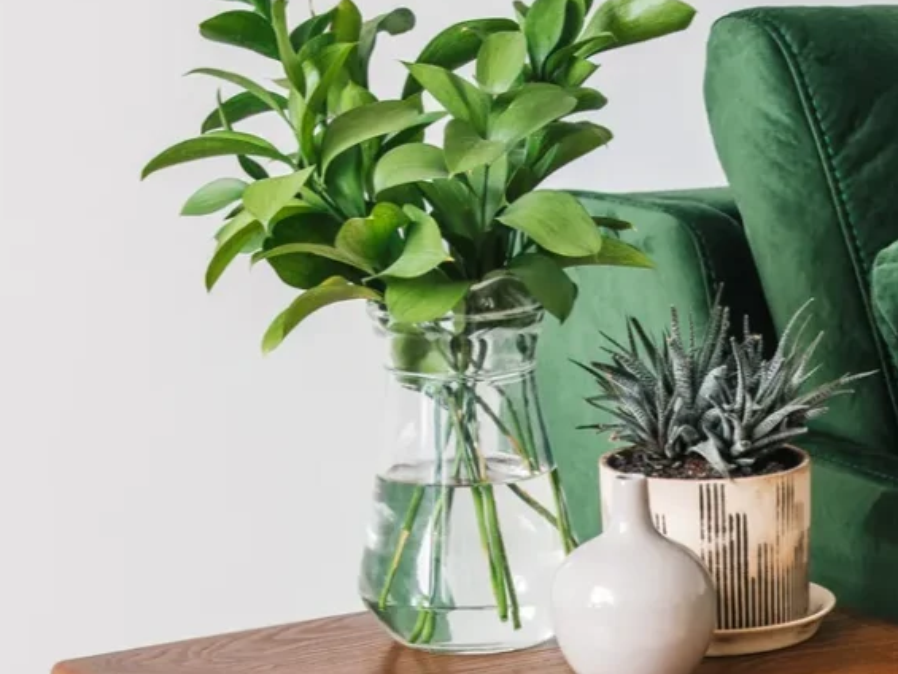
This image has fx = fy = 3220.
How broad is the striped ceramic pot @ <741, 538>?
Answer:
Somewhere near 11.0 centimetres.
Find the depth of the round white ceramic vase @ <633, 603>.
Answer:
Roughly 173.4 centimetres.
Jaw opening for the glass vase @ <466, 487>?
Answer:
My estimate is 10.4 centimetres.
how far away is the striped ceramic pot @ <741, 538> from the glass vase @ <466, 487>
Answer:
They're about 15.8 centimetres apart.
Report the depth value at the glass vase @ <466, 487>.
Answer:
Maybe 181.7 centimetres.
